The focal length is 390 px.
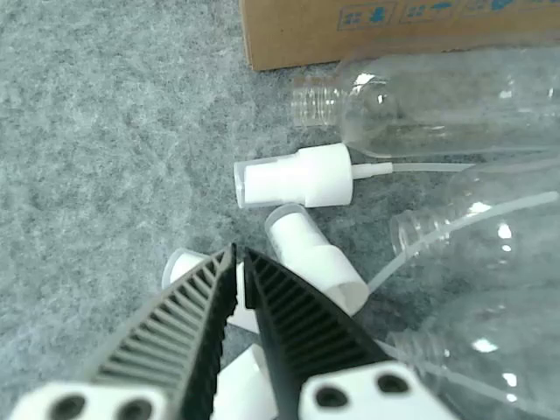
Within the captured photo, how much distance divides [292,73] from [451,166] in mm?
69

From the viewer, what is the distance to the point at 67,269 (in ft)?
0.48

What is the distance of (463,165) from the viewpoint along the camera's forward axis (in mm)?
142

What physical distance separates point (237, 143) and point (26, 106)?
0.09 m

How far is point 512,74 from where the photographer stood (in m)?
0.15

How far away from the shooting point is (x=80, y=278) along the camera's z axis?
0.472 feet

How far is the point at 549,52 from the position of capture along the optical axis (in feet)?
0.48

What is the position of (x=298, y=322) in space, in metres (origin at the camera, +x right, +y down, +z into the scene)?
(0.005, 0.026, 0.095)

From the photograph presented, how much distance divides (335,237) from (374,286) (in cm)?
2.1

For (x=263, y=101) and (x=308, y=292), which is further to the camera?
(x=263, y=101)

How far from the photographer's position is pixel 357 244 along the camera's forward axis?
138 millimetres

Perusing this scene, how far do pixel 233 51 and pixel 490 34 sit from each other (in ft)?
0.33

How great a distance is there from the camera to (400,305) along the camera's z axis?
0.443ft

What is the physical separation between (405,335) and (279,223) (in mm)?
55

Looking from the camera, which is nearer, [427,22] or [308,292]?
[308,292]

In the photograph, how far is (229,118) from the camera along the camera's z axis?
5.97 inches

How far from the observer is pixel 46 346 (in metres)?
0.14

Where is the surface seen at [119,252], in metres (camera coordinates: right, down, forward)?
(-0.058, 0.013, 0.144)

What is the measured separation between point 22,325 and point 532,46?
0.702 ft

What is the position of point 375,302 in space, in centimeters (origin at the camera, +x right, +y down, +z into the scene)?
(3.3, 3.0, 13.6)
